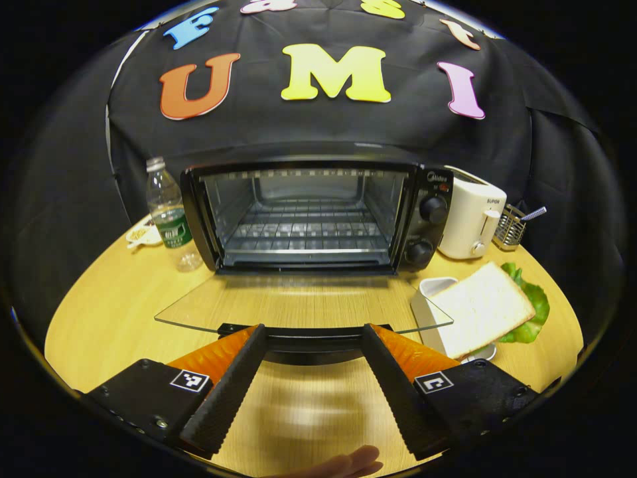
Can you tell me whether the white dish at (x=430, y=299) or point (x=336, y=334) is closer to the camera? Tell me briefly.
Point (x=336, y=334).
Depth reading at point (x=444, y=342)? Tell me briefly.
That's 6.1 inches.
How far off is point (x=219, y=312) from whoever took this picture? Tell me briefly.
I'd say 9.8 inches.
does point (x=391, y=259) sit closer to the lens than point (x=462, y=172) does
Yes
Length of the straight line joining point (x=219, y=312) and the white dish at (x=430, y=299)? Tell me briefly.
10.5 inches or so.
